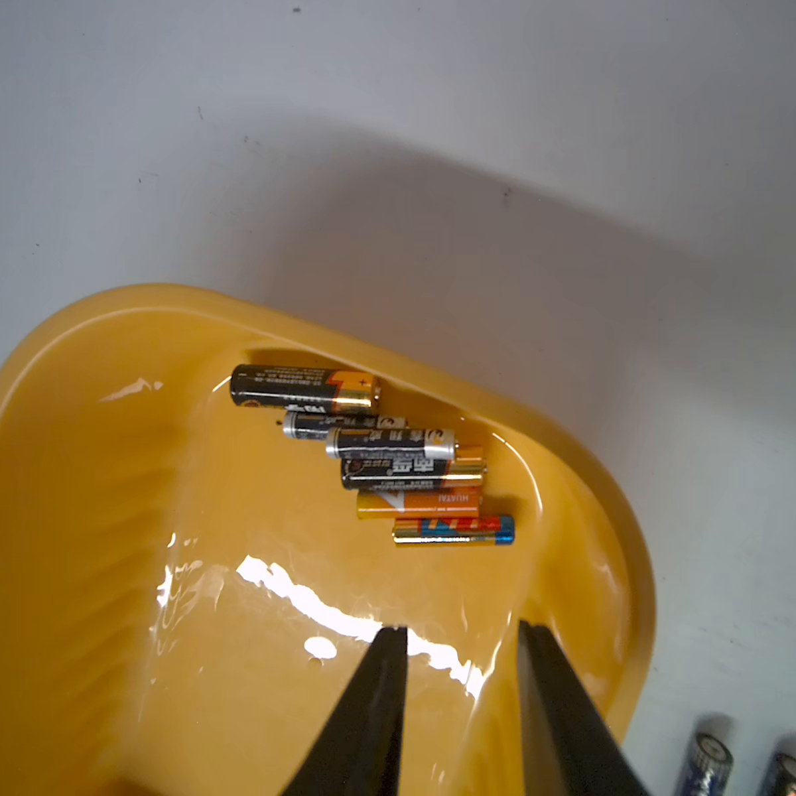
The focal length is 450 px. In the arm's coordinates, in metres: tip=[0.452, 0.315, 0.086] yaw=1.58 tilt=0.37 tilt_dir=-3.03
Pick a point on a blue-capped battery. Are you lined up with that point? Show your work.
Blue-capped battery: at (710, 761)
Spot straight below the gripper: (465, 537)
Offset right in the image ≈ 0.092 m
Offset up in the image ≈ -0.082 m
Image right, in the arm's axes = (cos(yaw), sin(yaw)) = (cos(1.58), sin(1.58)) = (-0.009, 1.000)
Image up, in the arm's axes = (-sin(yaw), cos(yaw)) = (-1.000, -0.009)
Move = offset right × image right + offset up × image up = 0.092 × (-0.009, 1.000) + (-0.082) × (-1.000, -0.009) = (0.081, 0.093) m
New position = tip + move = (0.452, 0.315) + (0.081, 0.093) = (0.533, 0.408) m
Length of the move = √(0.081² + 0.093²) = 0.123 m
Lined up (within 0.02 m)? 0.123 ≥ 0.02, so no
